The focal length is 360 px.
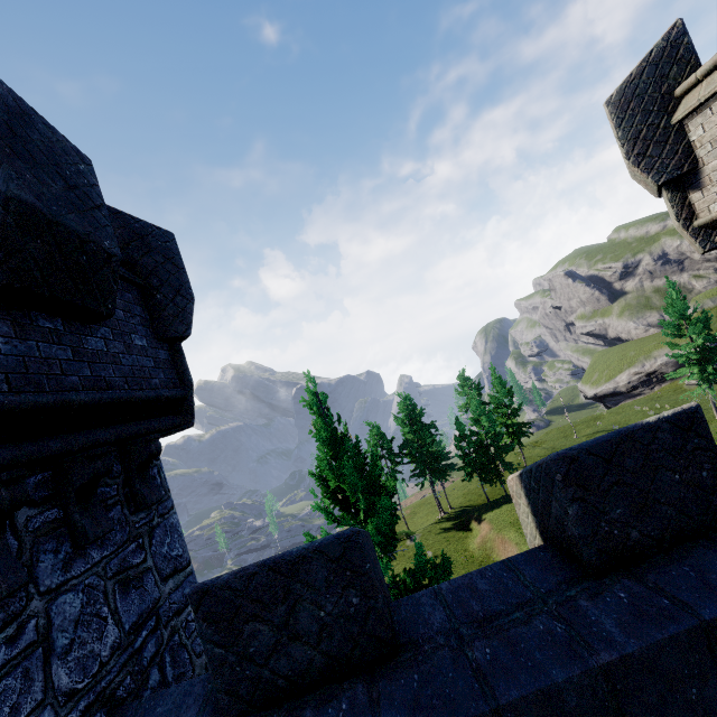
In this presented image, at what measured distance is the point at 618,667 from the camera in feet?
7.03

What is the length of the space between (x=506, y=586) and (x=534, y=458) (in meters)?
48.7

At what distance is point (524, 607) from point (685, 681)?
0.91m

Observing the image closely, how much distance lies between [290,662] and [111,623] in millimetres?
2093

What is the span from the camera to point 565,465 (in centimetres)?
285

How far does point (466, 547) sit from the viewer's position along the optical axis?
30.0m

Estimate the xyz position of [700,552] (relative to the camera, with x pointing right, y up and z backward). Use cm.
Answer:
(258, -146, -270)

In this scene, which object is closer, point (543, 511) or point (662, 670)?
point (662, 670)

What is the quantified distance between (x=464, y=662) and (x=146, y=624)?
3.48 m

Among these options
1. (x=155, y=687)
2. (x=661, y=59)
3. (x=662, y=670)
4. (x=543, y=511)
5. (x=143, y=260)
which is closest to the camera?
(x=662, y=670)

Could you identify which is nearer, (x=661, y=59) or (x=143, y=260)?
(x=143, y=260)

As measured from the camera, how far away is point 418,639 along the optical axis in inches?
110

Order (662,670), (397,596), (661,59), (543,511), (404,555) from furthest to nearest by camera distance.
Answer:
(404,555), (397,596), (661,59), (543,511), (662,670)

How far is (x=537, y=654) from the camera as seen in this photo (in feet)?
7.63

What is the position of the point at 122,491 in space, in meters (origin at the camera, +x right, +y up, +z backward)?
(-2.79, -1.57, -4.24)

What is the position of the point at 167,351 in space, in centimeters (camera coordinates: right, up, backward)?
(-292, 11, -548)

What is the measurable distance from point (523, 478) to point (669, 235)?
317 feet

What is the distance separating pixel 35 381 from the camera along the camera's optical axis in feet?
9.63

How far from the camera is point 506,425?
4194cm

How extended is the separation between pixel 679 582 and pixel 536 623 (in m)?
1.03

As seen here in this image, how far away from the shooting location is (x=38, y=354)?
306cm

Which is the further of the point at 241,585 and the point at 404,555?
the point at 404,555

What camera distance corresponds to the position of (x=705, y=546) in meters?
2.75
